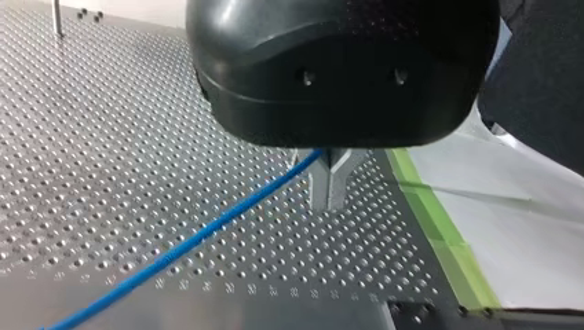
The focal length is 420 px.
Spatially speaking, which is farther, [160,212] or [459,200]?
[459,200]

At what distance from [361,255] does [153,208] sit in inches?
8.84

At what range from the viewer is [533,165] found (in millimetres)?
765

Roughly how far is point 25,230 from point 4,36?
0.458m

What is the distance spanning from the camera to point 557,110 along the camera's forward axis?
2.637ft

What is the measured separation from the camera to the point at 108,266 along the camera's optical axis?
0.364 m

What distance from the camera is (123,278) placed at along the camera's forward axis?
1.174 feet

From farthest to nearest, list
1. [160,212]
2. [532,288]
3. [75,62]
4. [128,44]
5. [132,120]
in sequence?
[128,44]
[75,62]
[132,120]
[532,288]
[160,212]

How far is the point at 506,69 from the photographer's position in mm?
921

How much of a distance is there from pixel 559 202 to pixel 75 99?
0.737 meters

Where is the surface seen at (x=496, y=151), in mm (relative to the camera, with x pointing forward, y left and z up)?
(777, -370, 48)

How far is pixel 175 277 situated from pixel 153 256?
31mm

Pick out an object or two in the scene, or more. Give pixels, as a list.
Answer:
- cable [186,244]

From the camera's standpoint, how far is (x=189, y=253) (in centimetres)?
39.7

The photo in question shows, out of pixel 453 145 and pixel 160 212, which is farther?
pixel 453 145

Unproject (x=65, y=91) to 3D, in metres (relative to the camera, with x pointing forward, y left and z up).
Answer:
(0.576, 0.317, 0.119)

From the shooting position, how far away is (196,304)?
35.4 cm

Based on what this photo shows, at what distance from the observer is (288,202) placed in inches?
19.46
